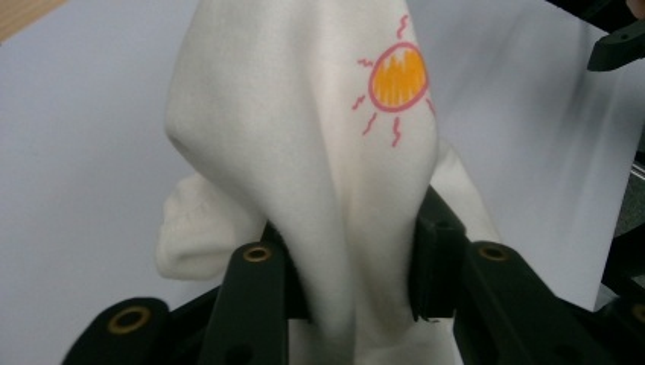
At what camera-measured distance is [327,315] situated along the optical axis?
7.8 cm

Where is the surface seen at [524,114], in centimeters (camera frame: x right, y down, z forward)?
(19.2, -6.5, 31.2)

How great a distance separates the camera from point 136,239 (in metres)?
0.225

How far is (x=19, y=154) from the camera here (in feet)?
0.771

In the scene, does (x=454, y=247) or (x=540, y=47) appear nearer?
(x=454, y=247)

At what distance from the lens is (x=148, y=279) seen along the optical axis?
217 millimetres

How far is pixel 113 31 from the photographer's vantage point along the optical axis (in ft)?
0.937

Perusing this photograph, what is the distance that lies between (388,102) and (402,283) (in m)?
0.045

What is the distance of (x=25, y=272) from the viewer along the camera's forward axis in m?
0.208

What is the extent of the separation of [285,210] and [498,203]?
254 mm

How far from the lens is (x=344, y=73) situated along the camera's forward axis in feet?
0.263

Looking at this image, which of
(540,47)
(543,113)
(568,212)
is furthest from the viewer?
(540,47)

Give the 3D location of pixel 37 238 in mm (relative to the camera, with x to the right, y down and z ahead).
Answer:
(-189, 37, 217)

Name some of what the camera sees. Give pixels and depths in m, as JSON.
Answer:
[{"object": "white cloth", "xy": [305, 152], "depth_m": 0.072}]

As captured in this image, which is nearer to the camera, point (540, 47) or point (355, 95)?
point (355, 95)

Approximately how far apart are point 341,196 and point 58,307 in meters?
0.220

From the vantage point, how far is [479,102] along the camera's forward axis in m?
0.311

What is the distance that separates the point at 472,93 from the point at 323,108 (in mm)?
281
